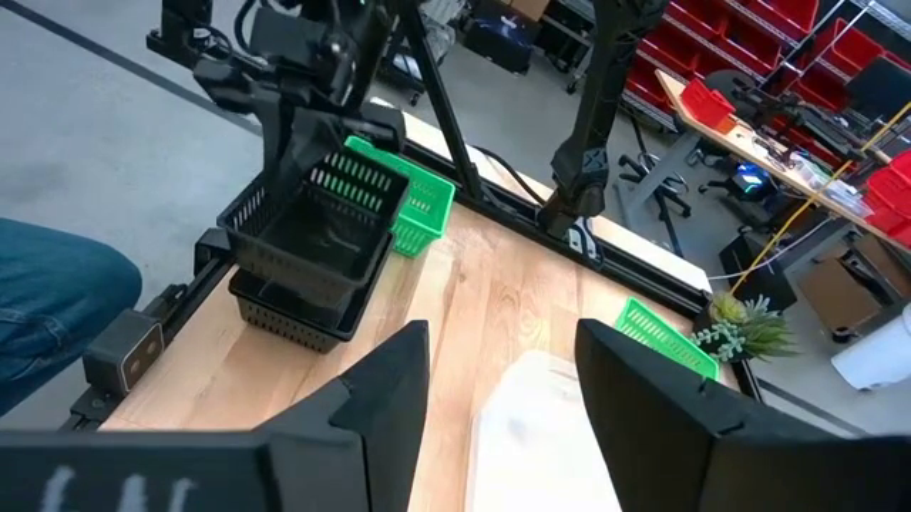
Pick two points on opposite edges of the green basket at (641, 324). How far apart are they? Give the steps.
Actual size ≈ 13.7 cm
Opposite edges: (622, 312), (717, 364)
Size in pixels = √((717 - 622)² + (364 - 312)²) = 108 px
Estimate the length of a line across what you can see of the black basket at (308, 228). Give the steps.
Actual size ≈ 14.4 cm
Opposite edges: (250, 186), (381, 252)
Size in pixels = √((381 - 250)² + (252 - 186)²) = 147 px
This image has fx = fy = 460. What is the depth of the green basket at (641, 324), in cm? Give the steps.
Distance = focal length · actual size / size in pixels = 460 · 13.7 / 108 = 58.4 cm
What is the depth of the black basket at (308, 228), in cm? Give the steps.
Distance = focal length · actual size / size in pixels = 460 · 14.4 / 147 = 45.1 cm
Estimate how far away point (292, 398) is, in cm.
39.3
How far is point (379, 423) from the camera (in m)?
0.062
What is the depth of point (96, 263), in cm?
61.5
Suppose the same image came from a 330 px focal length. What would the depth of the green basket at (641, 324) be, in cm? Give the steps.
Distance = focal length · actual size / size in pixels = 330 · 13.7 / 108 = 41.9 cm
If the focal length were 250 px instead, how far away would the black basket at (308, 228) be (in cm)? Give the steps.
Distance = focal length · actual size / size in pixels = 250 · 14.4 / 147 = 24.5 cm
